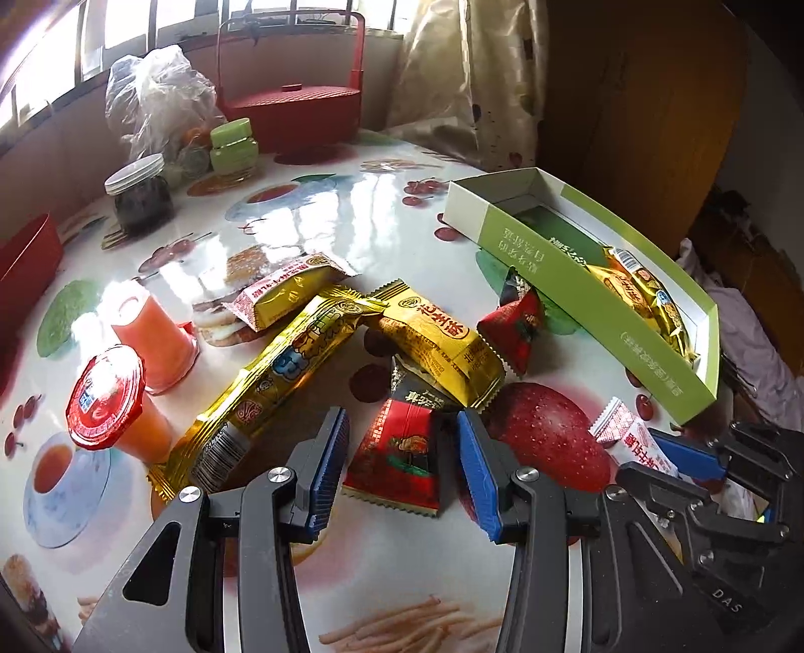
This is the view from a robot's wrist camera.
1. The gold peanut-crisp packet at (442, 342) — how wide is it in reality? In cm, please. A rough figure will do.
about 3cm
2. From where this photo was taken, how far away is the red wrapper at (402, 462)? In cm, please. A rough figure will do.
about 11cm
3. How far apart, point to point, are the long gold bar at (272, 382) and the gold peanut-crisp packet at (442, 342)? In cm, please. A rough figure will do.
about 7cm
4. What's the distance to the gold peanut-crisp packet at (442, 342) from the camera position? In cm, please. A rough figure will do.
about 14cm
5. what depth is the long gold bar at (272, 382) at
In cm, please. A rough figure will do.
about 11cm
